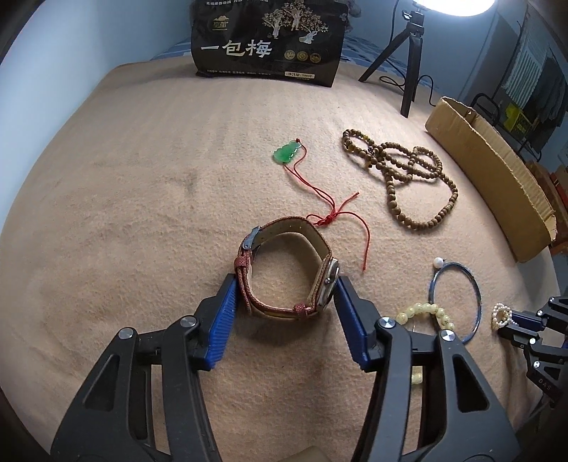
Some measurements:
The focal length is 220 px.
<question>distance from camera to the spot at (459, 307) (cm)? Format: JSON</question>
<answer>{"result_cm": 12.5}</answer>
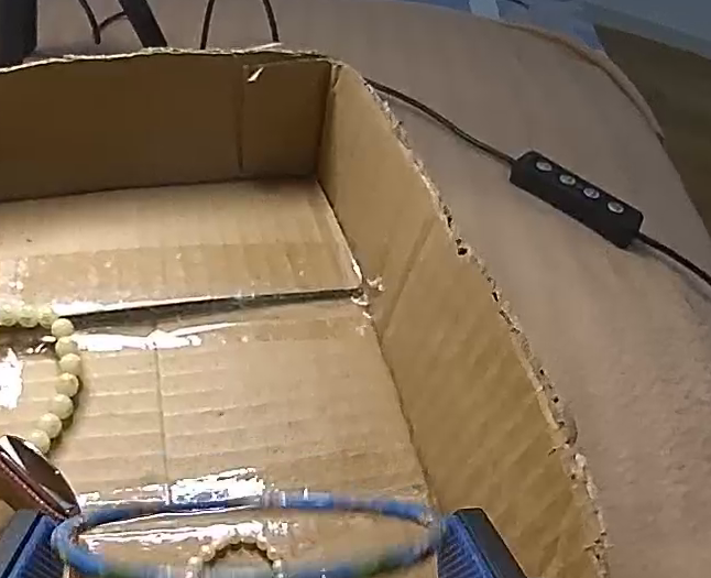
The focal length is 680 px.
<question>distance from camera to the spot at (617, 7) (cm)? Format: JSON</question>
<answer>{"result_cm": 152.4}</answer>
